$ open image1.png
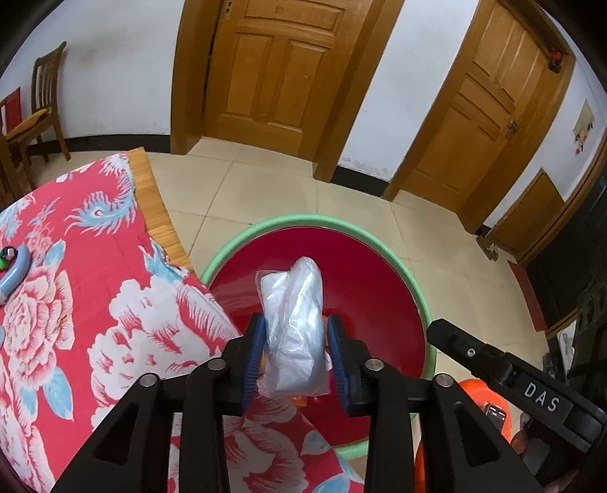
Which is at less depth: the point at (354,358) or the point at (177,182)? the point at (354,358)
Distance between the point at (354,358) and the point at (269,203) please 106.6 centimetres
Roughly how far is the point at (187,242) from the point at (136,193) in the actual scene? 69.3 centimetres
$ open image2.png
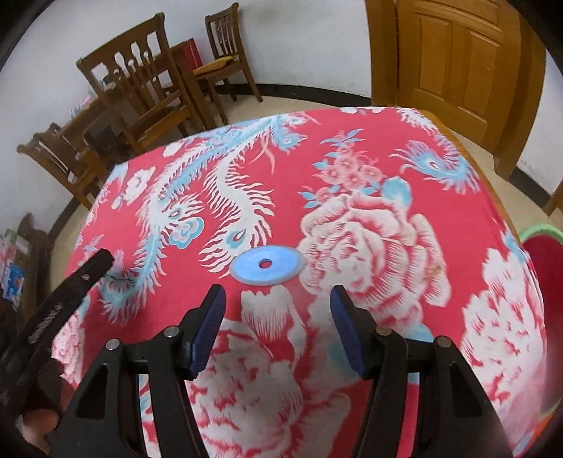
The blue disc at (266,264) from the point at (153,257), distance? 11.3 centimetres
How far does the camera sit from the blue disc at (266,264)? 15.2 centimetres
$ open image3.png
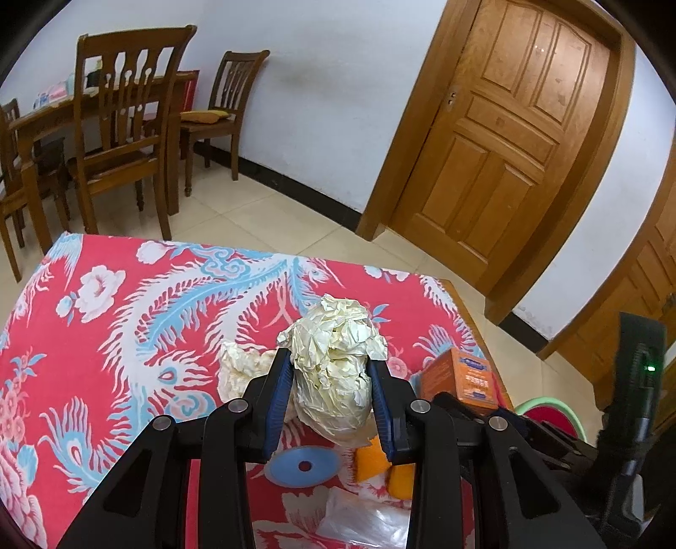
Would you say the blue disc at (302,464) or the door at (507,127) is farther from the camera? the door
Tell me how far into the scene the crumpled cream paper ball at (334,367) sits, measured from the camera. 10.1 centimetres
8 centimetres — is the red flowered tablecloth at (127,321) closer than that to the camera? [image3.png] no
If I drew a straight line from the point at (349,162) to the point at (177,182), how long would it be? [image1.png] 94.4 centimetres
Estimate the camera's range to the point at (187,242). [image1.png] 84.4 centimetres
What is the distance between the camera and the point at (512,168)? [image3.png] 102.5 centimetres
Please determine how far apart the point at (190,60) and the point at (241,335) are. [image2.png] 233.5 centimetres
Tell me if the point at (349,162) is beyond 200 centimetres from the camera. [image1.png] no
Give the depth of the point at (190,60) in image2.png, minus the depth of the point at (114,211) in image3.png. 40.5 centimetres
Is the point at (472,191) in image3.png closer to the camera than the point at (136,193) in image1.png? no
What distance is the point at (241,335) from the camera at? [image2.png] 12.8 centimetres
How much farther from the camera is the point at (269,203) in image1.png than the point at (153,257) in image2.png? 91.2 centimetres
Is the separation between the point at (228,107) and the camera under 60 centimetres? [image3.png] no
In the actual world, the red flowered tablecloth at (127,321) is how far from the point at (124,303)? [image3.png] 2.2 centimetres
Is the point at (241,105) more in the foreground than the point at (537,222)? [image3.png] no
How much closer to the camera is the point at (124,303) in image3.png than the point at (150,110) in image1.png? 75.5 centimetres
